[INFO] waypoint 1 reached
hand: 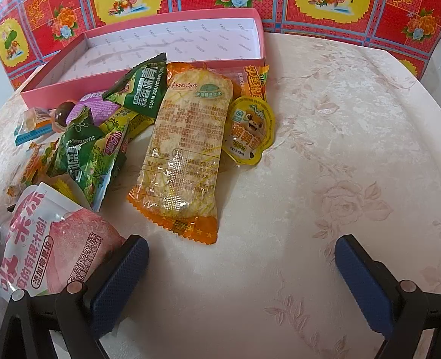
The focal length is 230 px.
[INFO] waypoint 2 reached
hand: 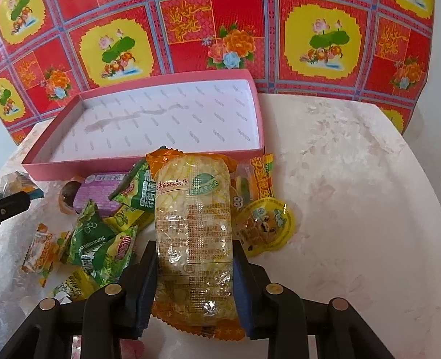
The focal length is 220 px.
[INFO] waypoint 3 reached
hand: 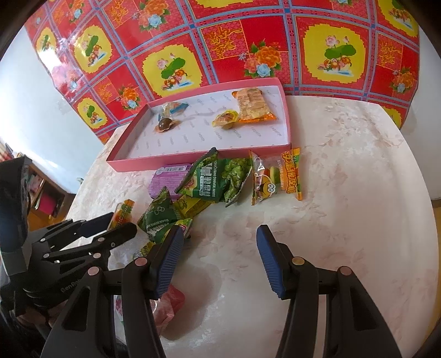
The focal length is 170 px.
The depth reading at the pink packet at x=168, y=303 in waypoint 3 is ninety-six millimetres.
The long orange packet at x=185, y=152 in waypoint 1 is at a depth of one hundred twenty-one millimetres.
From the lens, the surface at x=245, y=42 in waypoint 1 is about two hundred fifty millimetres away.
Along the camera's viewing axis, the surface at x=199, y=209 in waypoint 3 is one hundred seventy-one millimetres out.
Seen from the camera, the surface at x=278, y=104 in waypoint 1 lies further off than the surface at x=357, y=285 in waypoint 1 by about one hundred one millimetres.
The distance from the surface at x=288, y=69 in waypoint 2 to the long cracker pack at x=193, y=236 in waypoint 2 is two hundred seventy-seven millimetres.
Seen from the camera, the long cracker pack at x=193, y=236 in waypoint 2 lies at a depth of one hundred four millimetres.
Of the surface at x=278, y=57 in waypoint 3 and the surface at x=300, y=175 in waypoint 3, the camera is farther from the surface at x=278, y=57 in waypoint 3.
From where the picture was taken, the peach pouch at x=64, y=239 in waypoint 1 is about eighty-seven millimetres away.
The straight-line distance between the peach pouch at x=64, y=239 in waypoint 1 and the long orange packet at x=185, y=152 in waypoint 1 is seventy-six millimetres.
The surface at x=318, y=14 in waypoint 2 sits two hundred nine millimetres from the camera.
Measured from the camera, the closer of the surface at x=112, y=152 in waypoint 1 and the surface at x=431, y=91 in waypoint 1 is the surface at x=112, y=152 in waypoint 1.
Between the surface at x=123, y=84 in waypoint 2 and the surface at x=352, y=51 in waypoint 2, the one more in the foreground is the surface at x=352, y=51 in waypoint 2.
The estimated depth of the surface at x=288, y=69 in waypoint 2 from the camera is two hundred seventy-nine millimetres.
